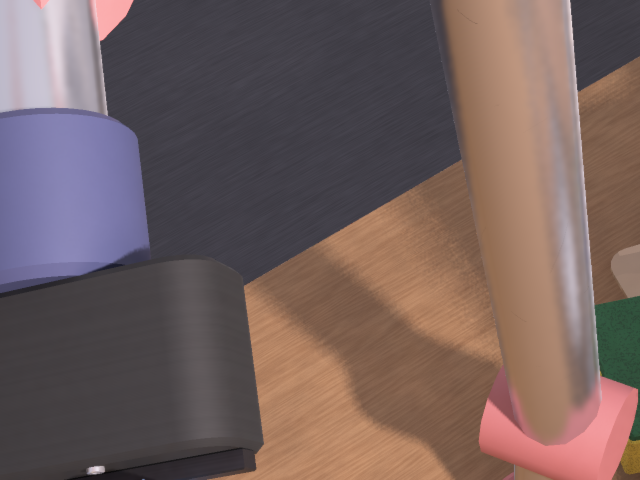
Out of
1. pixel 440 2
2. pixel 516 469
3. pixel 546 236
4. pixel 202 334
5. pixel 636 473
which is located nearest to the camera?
pixel 202 334

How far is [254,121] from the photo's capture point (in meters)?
2.37

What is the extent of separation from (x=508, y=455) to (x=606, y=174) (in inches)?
13.92

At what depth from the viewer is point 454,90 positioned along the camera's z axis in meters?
0.51

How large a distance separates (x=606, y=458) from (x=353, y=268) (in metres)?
0.31

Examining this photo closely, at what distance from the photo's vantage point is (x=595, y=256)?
39.58 inches

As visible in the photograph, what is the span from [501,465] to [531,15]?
486 mm

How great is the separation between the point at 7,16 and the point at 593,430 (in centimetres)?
40.3

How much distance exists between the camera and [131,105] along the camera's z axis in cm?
241.8

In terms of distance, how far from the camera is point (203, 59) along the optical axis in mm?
2482

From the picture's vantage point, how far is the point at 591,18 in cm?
247.1

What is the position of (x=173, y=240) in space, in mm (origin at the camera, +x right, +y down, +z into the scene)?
(-216, 1, 2204)

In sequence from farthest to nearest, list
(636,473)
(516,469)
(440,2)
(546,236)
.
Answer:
(636,473), (516,469), (546,236), (440,2)

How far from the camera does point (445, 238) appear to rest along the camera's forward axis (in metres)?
1.03

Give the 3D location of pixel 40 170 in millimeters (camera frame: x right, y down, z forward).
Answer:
(-78, -19, 416)

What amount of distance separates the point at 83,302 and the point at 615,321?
1.832ft

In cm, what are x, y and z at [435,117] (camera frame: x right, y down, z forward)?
(18.0, -19.1, 233.9)

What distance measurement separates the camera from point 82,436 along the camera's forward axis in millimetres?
401

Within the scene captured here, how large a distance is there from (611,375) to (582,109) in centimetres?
28.4

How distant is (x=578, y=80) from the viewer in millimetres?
2370

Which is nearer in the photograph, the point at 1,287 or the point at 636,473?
the point at 1,287

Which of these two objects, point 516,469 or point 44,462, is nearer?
point 44,462

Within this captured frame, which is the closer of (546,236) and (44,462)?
(44,462)
